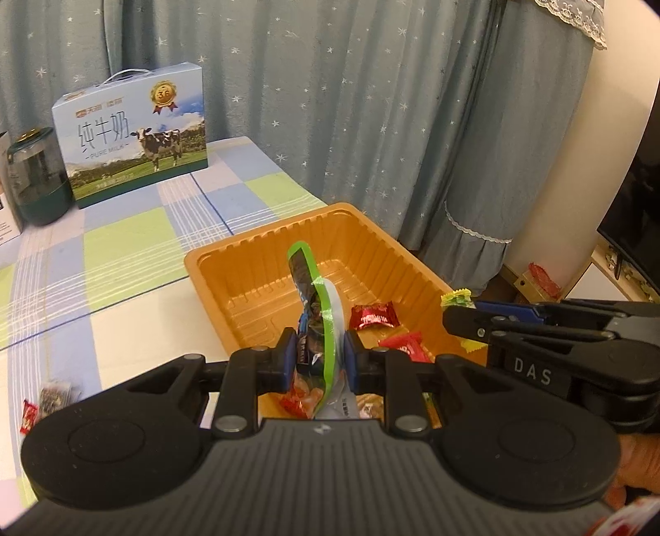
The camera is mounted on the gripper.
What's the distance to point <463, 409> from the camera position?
6.1 centimeters
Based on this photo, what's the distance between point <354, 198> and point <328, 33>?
66.9 centimeters
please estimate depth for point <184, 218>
43.6 centimeters
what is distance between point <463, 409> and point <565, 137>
148.6 centimeters
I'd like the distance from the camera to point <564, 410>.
5.1 centimeters
